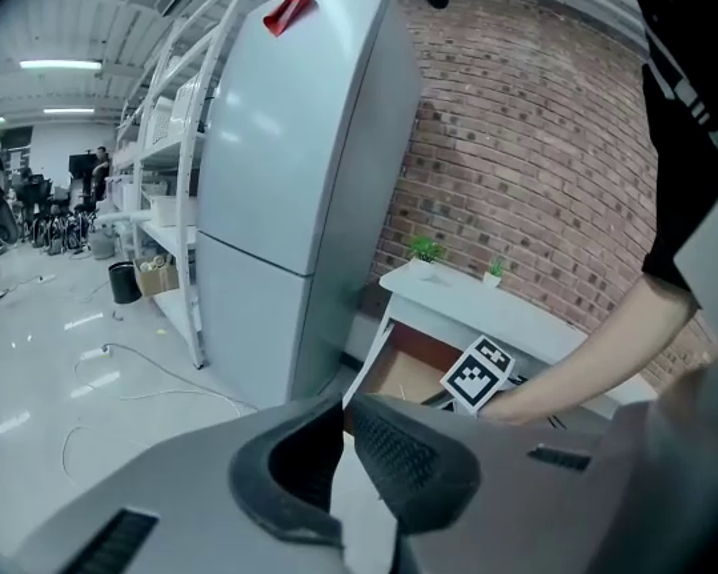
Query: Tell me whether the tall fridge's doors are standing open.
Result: No, they're closed.
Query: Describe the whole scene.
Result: A dark gripper points toward a white table with an open drawer, where a person's arm reaches in near a block with black-and-white markers. A tall silvery fridge stands to the left of the table, beside white shelving. Further back is a large room with a shiny pale floor, loose cables and ceiling lights.
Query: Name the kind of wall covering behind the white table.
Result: Brick, or a brick pattern.
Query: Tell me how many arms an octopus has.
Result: An octopus has eight arms.
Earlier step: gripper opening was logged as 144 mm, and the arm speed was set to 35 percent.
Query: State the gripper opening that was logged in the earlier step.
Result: The gripper opening was logged as 144 mm.
Query: Give the depth of the tall grey cabinet at (x=296, y=185) relative to the camera. (Unit: m) Leave out the unit.
Result: 0.380
